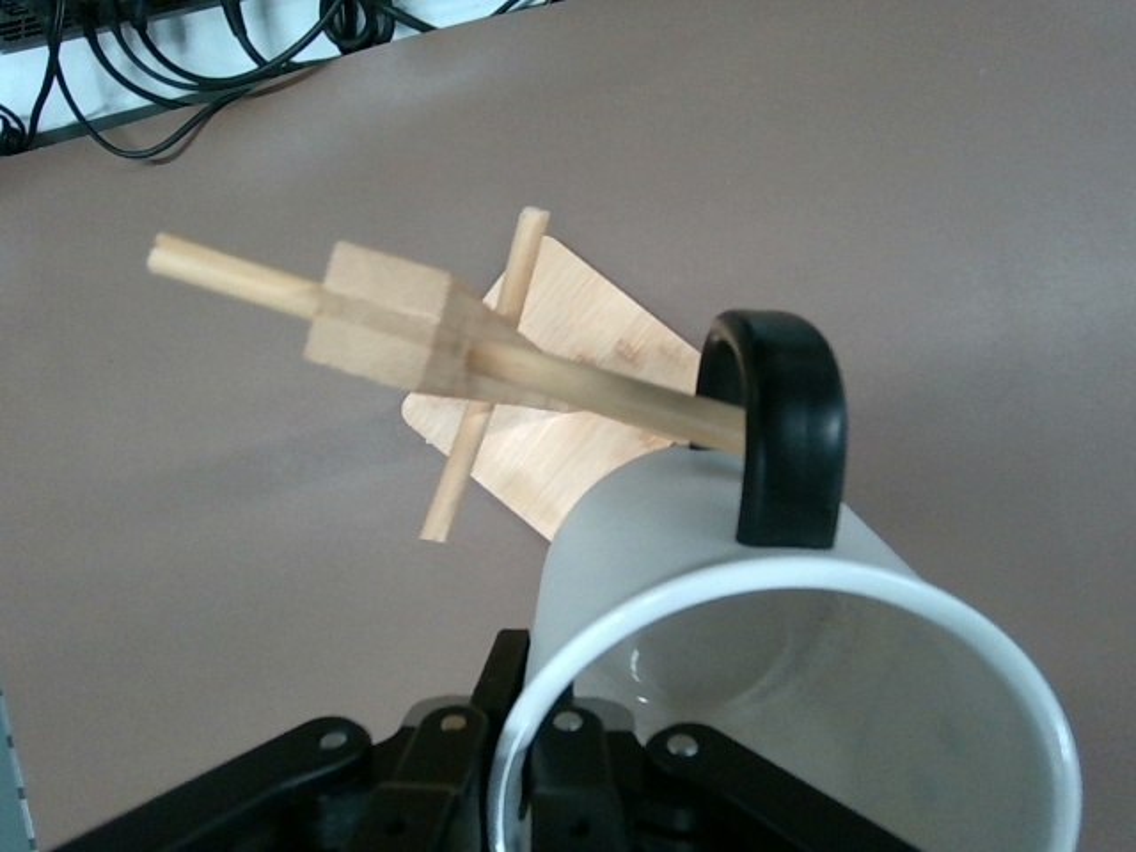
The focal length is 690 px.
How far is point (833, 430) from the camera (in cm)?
10.8
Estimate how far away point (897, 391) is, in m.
0.457
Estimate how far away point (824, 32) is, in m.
0.458
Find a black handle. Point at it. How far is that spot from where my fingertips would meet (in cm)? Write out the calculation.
Where the fingertips would meet: pixel (530, 693), depth ≈ 16.4 cm
Black handle: pixel (767, 362), depth ≈ 11.3 cm
Ahead = object depth - fingertip depth = 11.3 - 16.4 = -5.1 cm
Right of the fingertips ≈ 4.2 cm
Down from the fingertips ≈ -7.4 cm
Total distance = √(ahead² + right² + down²) = √((-5.1)² + 4.2² + (-7.4)²) = 9.9 cm
